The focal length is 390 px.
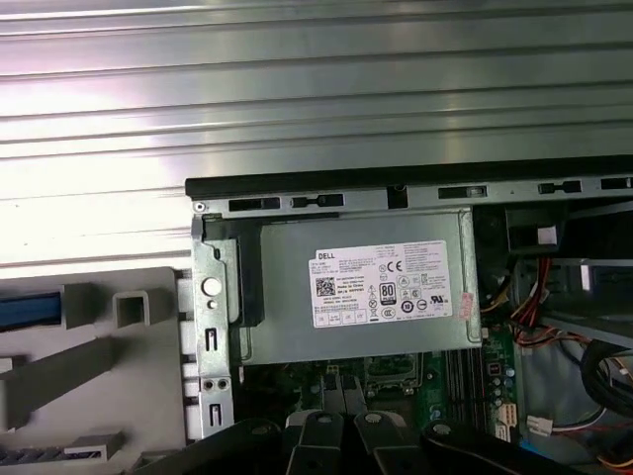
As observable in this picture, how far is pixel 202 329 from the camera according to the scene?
0.650ft

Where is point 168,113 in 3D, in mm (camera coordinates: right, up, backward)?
(-144, 126, -378)

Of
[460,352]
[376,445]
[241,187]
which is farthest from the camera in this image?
[460,352]

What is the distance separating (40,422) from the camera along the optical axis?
0.35 metres

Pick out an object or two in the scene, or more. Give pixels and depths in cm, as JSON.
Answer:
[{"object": "grey power-supply box", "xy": [356, 287], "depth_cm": 21.6}, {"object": "blue strip", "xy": [30, 312], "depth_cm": 29.3}, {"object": "grey holder", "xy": [100, 387], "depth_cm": 35.9}]

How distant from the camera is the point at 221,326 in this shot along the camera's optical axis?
0.652ft

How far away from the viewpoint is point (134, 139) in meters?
0.38

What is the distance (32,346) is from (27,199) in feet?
0.46

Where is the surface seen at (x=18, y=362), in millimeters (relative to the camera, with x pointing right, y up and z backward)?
(-273, -110, -354)

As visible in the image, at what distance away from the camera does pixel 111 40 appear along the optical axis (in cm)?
37.9

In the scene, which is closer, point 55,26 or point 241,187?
point 241,187

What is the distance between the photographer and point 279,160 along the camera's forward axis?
37.9cm

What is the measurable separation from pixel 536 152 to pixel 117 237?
0.42 metres

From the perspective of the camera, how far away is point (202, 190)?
7.98 inches

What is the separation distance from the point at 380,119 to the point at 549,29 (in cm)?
19.9

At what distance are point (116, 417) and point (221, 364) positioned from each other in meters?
0.23

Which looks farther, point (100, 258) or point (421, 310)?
point (100, 258)

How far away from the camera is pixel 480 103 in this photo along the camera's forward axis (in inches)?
15.26
